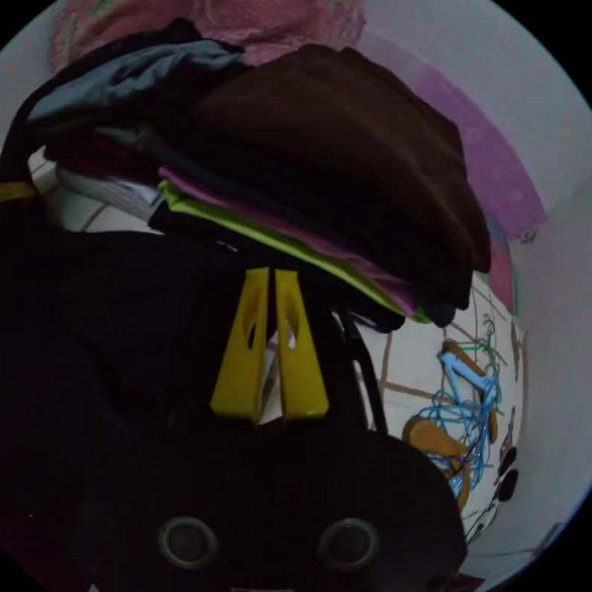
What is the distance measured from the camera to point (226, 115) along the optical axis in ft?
0.39

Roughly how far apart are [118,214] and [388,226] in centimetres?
42.3

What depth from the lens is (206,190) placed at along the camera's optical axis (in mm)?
177

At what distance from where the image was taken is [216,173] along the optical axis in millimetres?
157

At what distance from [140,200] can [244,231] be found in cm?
20.3

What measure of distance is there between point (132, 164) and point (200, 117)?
15.0 cm

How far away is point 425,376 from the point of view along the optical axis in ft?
1.26

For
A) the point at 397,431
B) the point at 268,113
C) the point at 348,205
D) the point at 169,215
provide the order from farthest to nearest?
the point at 397,431, the point at 169,215, the point at 348,205, the point at 268,113

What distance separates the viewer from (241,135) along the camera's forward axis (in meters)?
0.13

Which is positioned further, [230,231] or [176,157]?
[230,231]

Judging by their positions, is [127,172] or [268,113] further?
[127,172]

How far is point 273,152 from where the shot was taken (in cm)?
13.2

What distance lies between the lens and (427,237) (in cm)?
15.1

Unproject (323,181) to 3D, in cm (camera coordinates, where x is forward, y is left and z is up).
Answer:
(14.4, -2.3, 8.6)

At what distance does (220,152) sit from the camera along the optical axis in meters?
0.14

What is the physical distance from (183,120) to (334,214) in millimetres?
154

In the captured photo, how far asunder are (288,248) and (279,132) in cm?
12.9

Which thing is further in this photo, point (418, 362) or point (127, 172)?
point (418, 362)

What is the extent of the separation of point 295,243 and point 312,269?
0.04 meters

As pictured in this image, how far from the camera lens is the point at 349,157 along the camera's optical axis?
0.13 m

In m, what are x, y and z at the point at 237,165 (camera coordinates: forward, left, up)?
(0.147, 0.046, 0.108)

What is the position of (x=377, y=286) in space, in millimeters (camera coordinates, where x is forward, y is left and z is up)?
(244, -99, 11)

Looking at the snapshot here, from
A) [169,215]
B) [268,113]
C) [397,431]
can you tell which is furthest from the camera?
[397,431]
